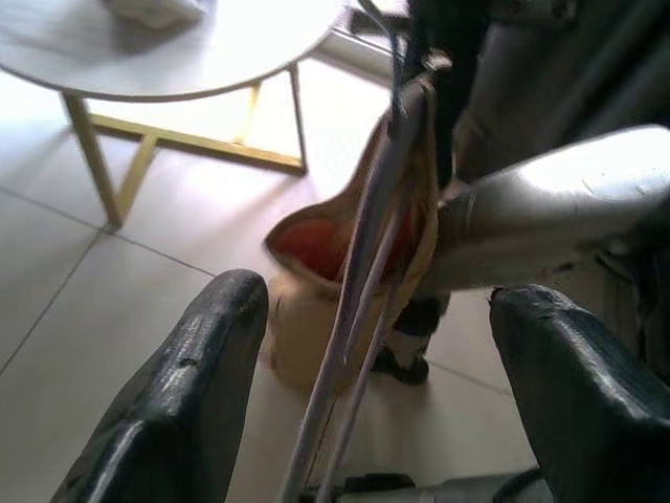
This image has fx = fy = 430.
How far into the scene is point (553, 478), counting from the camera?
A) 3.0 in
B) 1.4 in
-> A) 3.0 in
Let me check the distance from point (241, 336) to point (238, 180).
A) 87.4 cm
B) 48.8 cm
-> A) 87.4 cm
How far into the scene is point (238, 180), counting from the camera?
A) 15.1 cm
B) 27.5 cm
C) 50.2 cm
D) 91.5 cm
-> D) 91.5 cm
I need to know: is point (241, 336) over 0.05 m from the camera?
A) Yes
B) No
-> A) Yes
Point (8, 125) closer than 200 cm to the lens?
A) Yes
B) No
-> A) Yes
